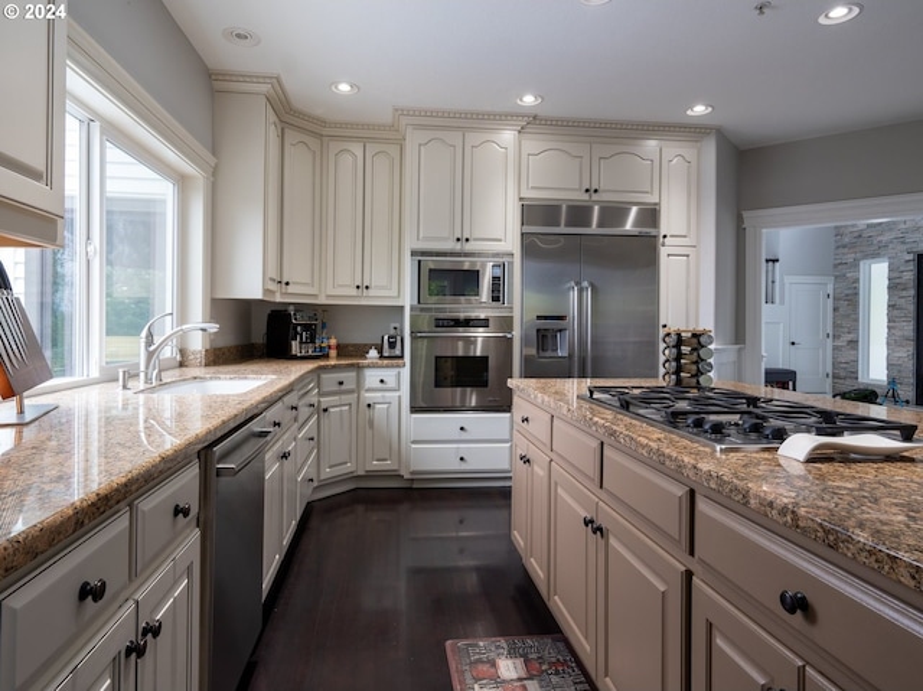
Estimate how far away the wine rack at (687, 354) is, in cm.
199.3
